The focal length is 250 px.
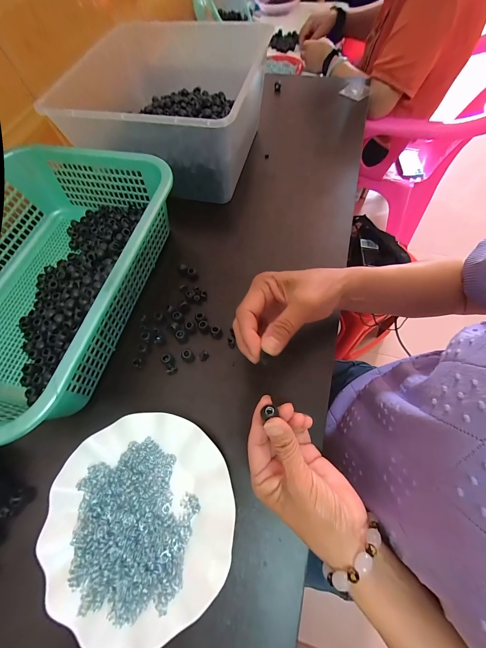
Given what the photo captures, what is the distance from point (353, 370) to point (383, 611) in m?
0.344

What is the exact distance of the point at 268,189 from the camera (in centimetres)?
49.2

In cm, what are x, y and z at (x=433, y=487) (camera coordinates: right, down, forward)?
(13.2, 11.4, 17.5)

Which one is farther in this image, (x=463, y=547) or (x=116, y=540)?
(x=116, y=540)

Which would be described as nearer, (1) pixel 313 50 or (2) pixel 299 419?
(2) pixel 299 419

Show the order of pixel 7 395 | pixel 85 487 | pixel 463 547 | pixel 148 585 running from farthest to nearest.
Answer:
pixel 7 395, pixel 85 487, pixel 148 585, pixel 463 547

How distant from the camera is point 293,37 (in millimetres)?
884

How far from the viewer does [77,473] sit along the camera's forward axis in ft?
0.878

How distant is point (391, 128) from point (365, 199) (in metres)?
0.678

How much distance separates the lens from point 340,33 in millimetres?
1030

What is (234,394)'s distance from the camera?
12.71 inches

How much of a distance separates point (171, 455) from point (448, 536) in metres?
0.244

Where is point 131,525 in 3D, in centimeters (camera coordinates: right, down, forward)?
(-11.1, 20.0, 24.9)

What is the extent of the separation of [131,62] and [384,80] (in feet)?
1.966

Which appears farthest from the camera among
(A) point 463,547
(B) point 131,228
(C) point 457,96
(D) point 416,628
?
(C) point 457,96

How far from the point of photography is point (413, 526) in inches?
7.21

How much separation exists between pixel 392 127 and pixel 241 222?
2.027ft

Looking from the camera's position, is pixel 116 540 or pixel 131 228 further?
pixel 131 228

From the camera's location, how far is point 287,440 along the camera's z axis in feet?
0.697

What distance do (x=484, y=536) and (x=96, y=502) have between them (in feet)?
1.036

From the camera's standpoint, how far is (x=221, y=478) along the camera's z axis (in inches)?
10.24

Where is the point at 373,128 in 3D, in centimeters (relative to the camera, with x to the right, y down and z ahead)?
(37.5, -56.4, 72.6)

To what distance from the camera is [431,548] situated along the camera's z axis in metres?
0.164
